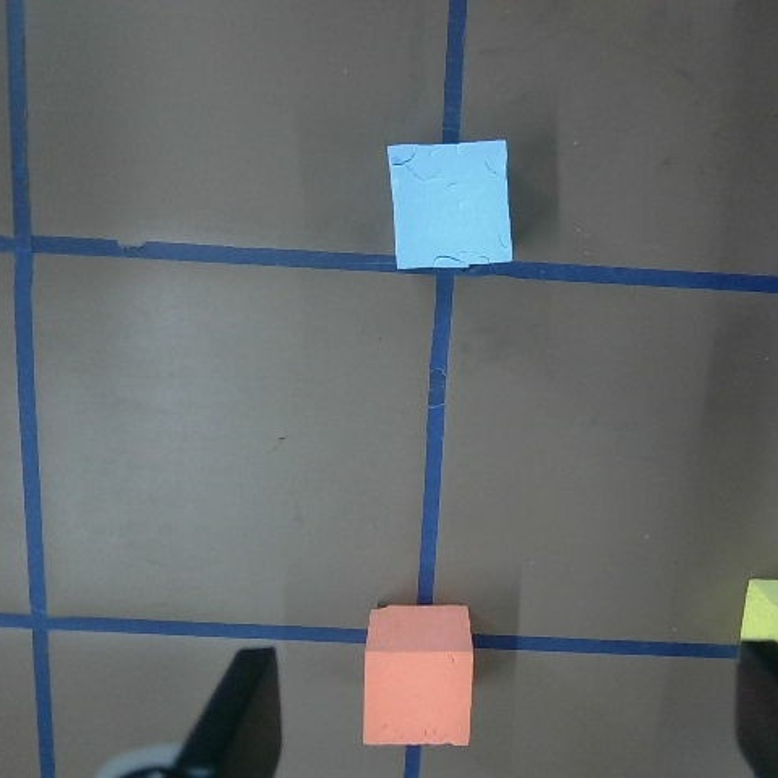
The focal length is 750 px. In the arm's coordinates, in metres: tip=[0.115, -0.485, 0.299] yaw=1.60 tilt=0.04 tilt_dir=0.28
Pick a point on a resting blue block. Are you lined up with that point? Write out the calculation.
Resting blue block: pixel (449, 187)
Where the gripper would land: (463, 418)
Error right in the picture ≈ -0.006 m
Error up in the picture ≈ 0.129 m
Picture right, in the arm's axes = (cos(yaw), sin(yaw)) = (cos(1.60), sin(1.60)) = (-0.029, 1.000)
Picture up, in the arm's axes = (-sin(yaw), cos(yaw)) = (-1.000, -0.029)
Move = error right * picture right + error up * picture up = -0.006 * (-0.029, 1.000) + 0.129 * (-1.000, -0.029) = (-0.129, -0.010) m
New position = tip + move = (0.115, -0.485) + (-0.129, -0.010) = (-0.014, -0.495) m
Distance to move = sqrt((-0.129)^2 + (-0.010)^2) = 0.129 m
Lined up (within 0.02 m)? 0.129 >= 0.02, so no
